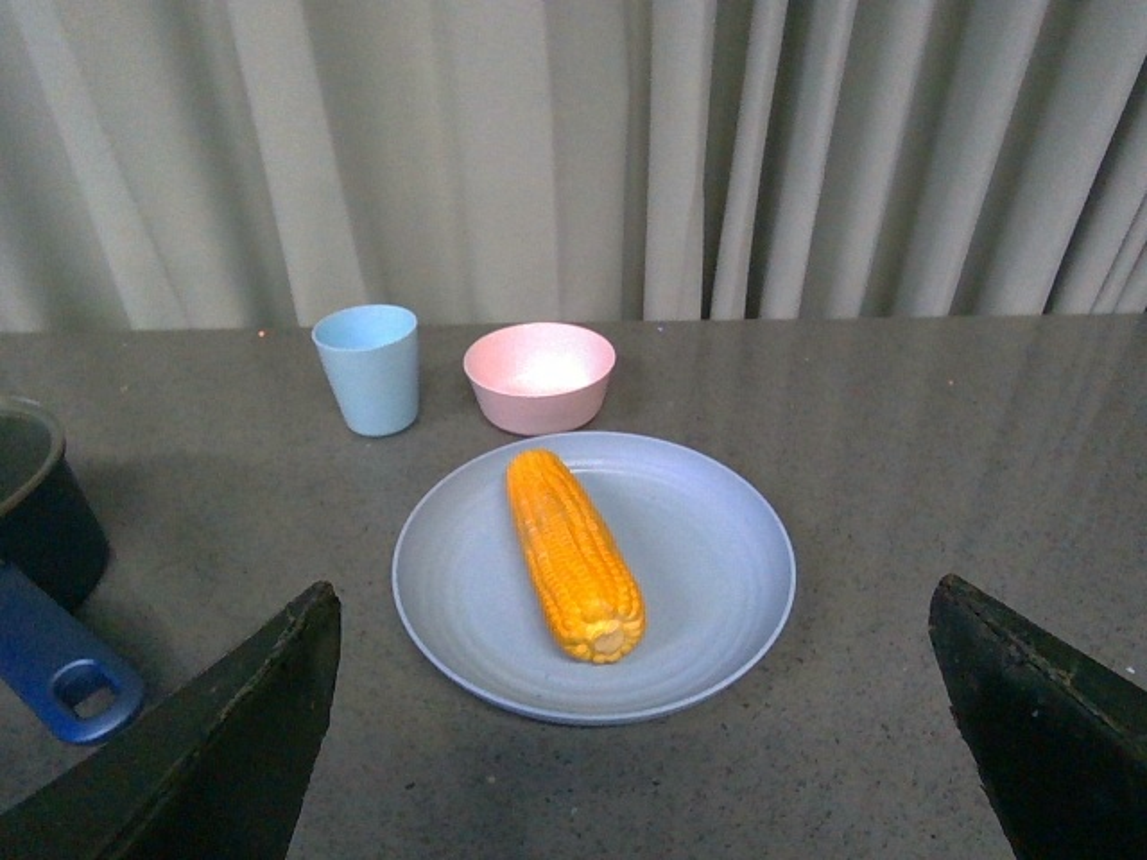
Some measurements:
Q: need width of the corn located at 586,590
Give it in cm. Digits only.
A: 5
